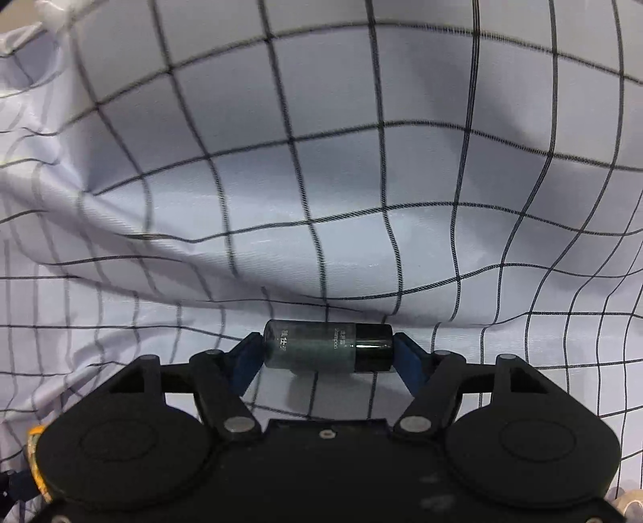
gripper aperture needed for the small dark bottle? (Unit: mm) Digits only. Answer: 22
distance from camera to the small dark bottle? (Unit: mm) Digits only. Answer: 128
Tell me how long the small dark bottle is, end to end. (Unit: mm) Digits only. Answer: 56
